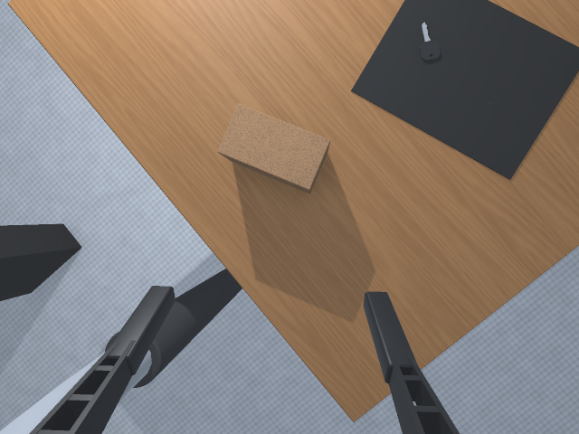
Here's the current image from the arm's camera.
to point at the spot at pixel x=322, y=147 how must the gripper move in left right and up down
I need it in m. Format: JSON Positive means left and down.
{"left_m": -0.043, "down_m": -0.003}
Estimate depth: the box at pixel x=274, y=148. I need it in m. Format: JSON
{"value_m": 0.385}
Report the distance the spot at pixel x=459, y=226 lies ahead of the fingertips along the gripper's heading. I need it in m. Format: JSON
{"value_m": 0.297}
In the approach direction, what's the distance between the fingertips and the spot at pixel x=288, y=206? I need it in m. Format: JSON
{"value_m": 0.321}
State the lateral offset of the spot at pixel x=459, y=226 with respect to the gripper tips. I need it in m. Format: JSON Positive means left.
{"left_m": -0.246}
